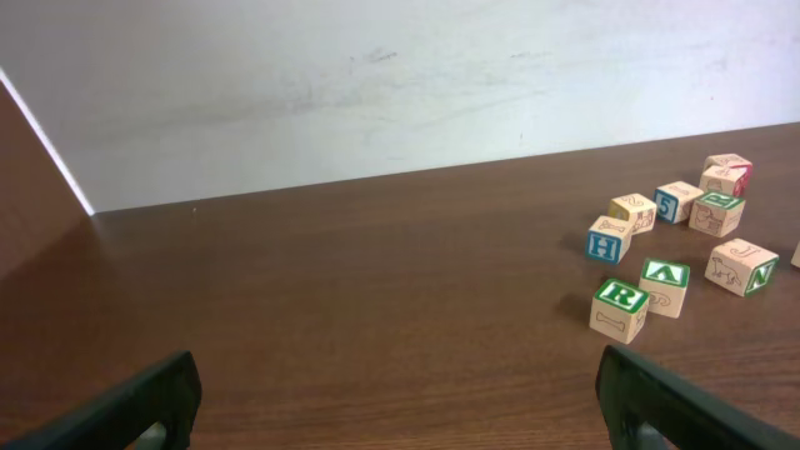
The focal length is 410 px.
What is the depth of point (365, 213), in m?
0.54
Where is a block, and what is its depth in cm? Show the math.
Pixel: (743, 263)
Edge pixels: (731, 290), (751, 243)
Size in pixels = sqrt((751 - 731)^2 + (290 - 243)^2) = 51 px
Actual size: about 4.1 cm
Distance = focal length * actual size / size in pixels = 410 * 4.1 / 51 = 33.0 cm
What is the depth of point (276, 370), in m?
0.33
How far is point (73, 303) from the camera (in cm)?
45.8
